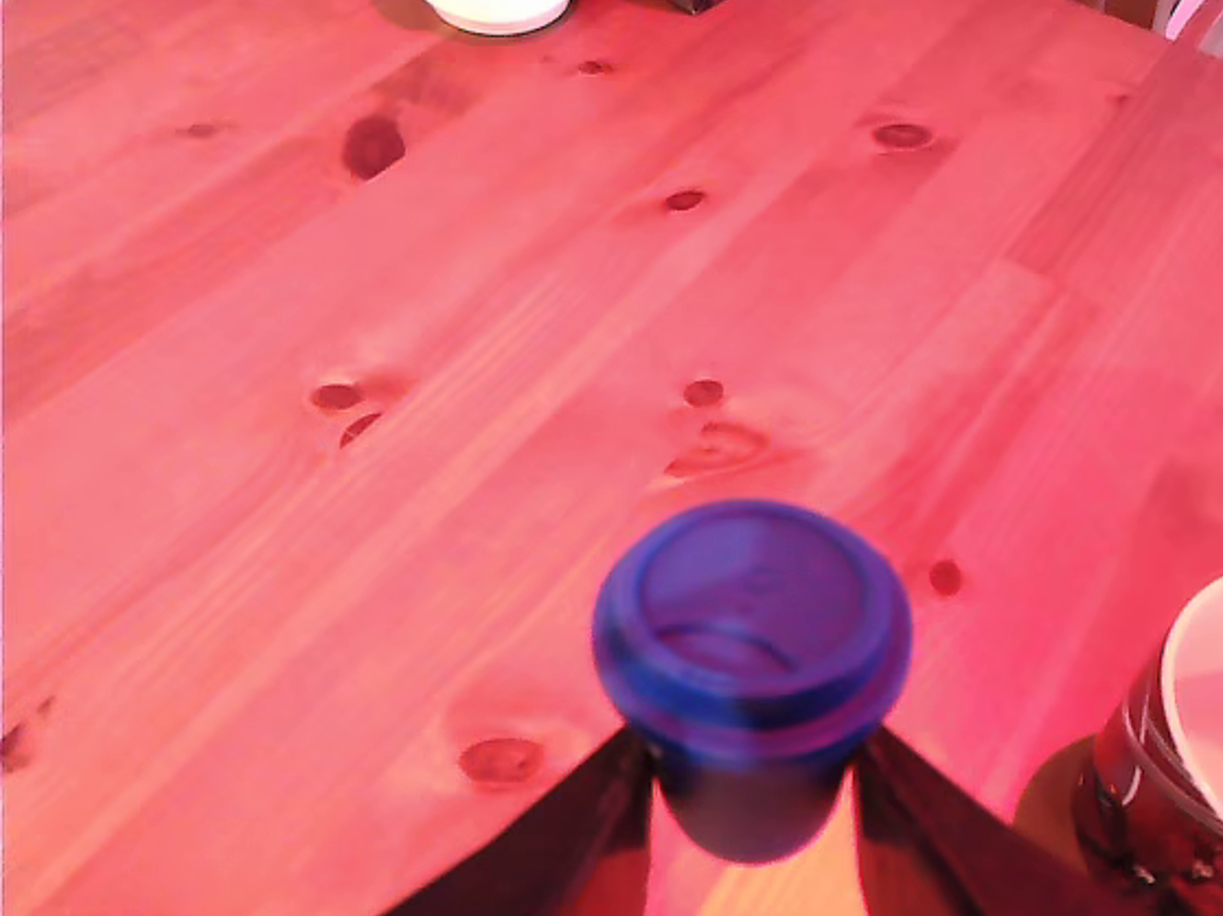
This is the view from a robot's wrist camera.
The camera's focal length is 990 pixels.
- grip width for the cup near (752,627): 3 centimeters.
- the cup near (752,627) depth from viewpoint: 10 centimeters.
